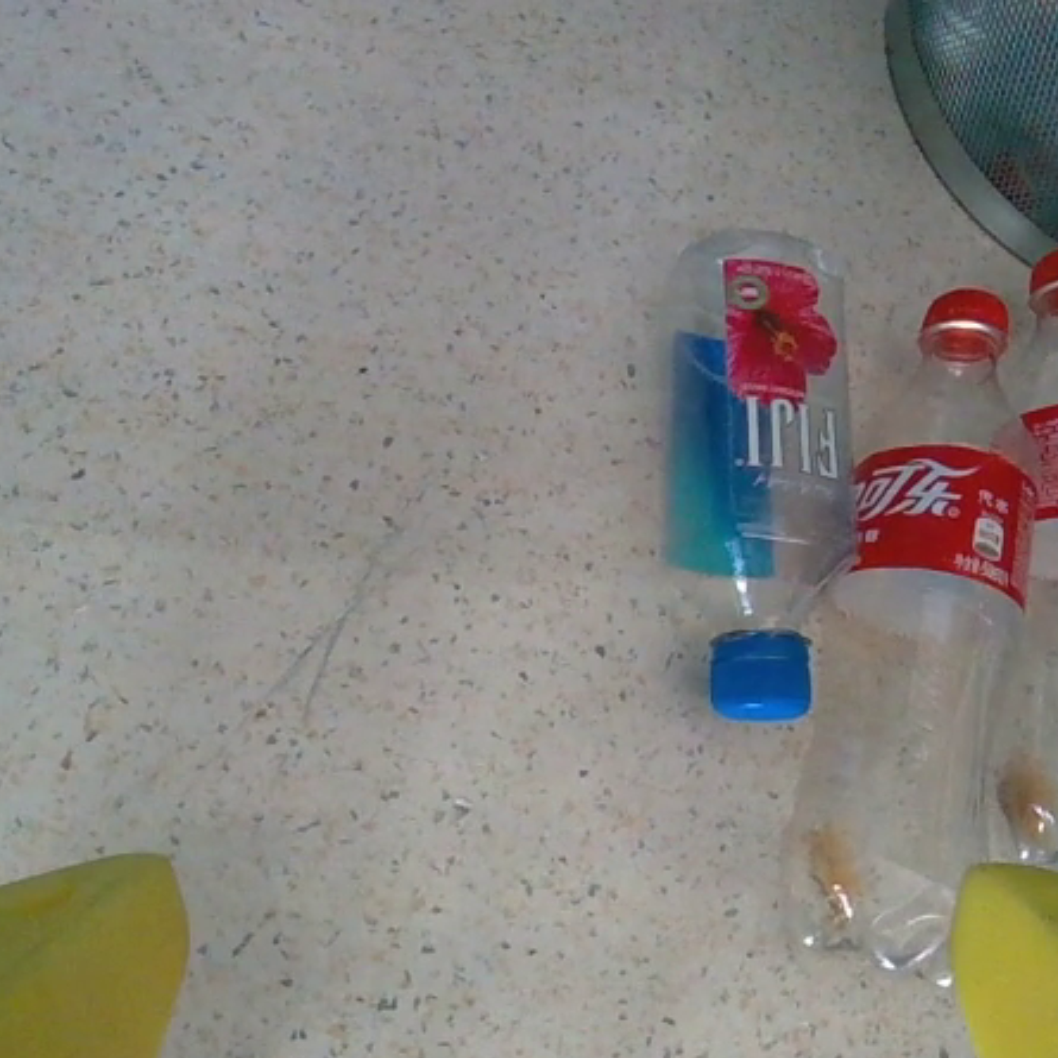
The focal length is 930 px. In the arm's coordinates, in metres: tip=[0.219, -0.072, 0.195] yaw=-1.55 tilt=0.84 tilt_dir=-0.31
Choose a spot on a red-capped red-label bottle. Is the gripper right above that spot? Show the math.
Red-capped red-label bottle: pixel (945, 509)
Where the gripper would land: (341, 877)
Gap right in the picture ≈ 0.171 m
Gap up in the picture ≈ 0.111 m
Picture right, in the arm's axes = (cos(yaw), sin(yaw)) = (cos(-1.55), sin(-1.55)) = (0.021, -1.000)
Picture up, in the arm's axes = (-sin(yaw), cos(yaw)) = (1.000, 0.021)
Move = gap right × picture right + gap up × picture up = 0.171 × (0.021, -1.000) + 0.111 × (1.000, 0.021) = (0.115, -0.169) m
Target = tip + move = (0.219, -0.072) + (0.115, -0.169) = (0.334, -0.241) m
Distance to move = √(0.115² + (-0.169)²) = 0.204 m
Lined up (within 0.02 m)? 0.204 ≥ 0.02, so no
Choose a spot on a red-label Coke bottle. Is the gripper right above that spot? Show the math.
Red-label Coke bottle: pixel (918, 624)
Where the gripper would land: (341, 877)
Gap right in the picture ≈ 0.165 m
Gap up in the picture ≈ 0.076 m
Picture right, in the arm's axes = (cos(yaw), sin(yaw)) = (cos(-1.55), sin(-1.55)) = (0.021, -1.000)
Picture up, in the arm's axes = (-sin(yaw), cos(yaw)) = (1.000, 0.021)
Move = gap right × picture right + gap up × picture up = 0.165 × (0.021, -1.000) + 0.076 × (1.000, 0.021) = (0.079, -0.163) m
Target = tip + move = (0.219, -0.072) + (0.079, -0.163) = (0.298, -0.235) m
Distance to move = √(0.079² + (-0.163)²) = 0.181 m
Lined up (within 0.02 m)? 0.181 ≥ 0.02, so no
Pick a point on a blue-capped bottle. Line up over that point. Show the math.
Blue-capped bottle: pixel (759, 450)
Where the gripper would land: (341, 877)
Gap right in the picture ≈ 0.108 m
Gap up in the picture ≈ 0.124 m
Picture right, in the arm's axes = (cos(yaw), sin(yaw)) = (cos(-1.55), sin(-1.55)) = (0.021, -1.000)
Picture up, in the arm's axes = (-sin(yaw), cos(yaw)) = (1.000, 0.021)
Move = gap right × picture right + gap up × picture up = 0.108 × (0.021, -1.000) + 0.124 × (1.000, 0.021) = (0.126, -0.105) m
Target = tip + move = (0.219, -0.072) + (0.126, -0.105) = (0.345, -0.177) m
Distance to move = √(0.126² + (-0.105)²) = 0.164 m
Already lined up (within 0.02 m)? 0.164 ≥ 0.02, so no
